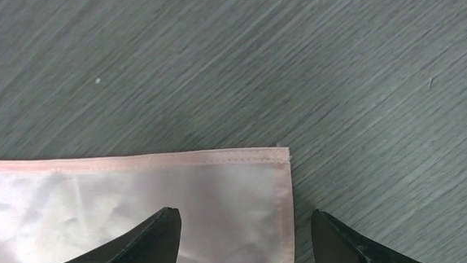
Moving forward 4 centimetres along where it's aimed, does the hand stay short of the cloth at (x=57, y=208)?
no

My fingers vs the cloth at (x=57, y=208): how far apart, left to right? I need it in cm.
10.3 to the left

